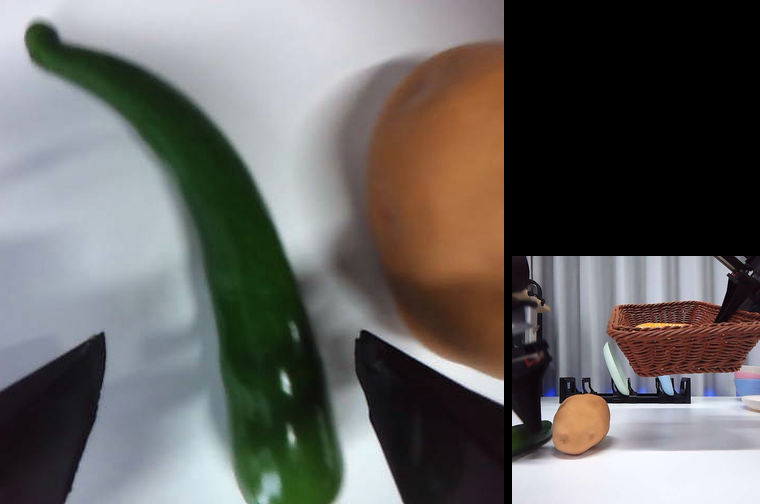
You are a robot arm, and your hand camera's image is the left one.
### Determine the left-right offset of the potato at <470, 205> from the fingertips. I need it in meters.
0.06 m to the right

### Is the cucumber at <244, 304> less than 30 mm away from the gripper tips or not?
Yes

